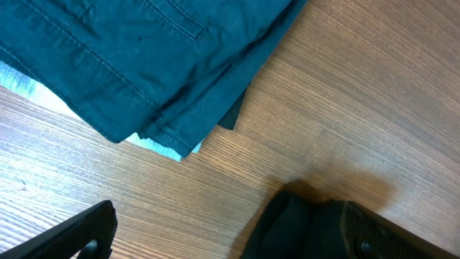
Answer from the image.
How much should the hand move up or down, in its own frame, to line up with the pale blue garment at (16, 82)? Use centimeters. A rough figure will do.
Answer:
2 up
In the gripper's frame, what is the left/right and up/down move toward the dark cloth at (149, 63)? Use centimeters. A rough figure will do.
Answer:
6 left; 4 up
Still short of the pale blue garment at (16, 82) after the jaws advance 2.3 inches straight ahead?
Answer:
yes
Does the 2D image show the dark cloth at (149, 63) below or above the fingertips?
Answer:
above
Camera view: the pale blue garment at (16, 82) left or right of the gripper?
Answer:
left
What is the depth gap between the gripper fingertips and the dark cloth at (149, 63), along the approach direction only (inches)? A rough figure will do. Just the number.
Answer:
4
